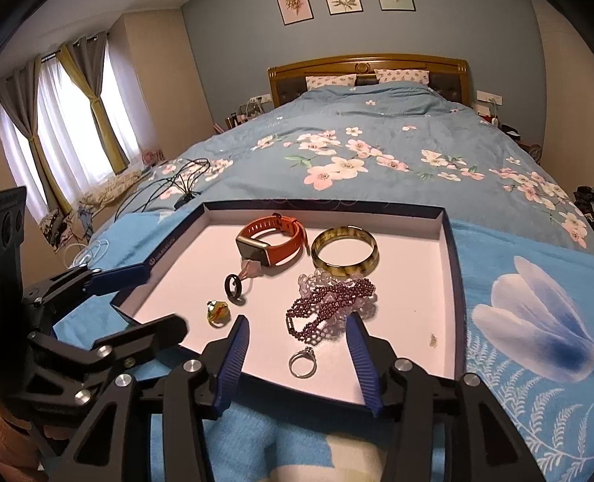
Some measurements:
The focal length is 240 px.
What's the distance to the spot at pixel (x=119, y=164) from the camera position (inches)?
~75.5 inches
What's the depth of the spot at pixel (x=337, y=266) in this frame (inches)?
~7.9 inches
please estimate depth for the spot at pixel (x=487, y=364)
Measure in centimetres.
~11.1 centimetres
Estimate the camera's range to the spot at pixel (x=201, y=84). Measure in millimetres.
~2319 millimetres
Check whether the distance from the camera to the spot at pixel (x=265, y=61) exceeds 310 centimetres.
No
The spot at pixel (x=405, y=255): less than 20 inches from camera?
Yes
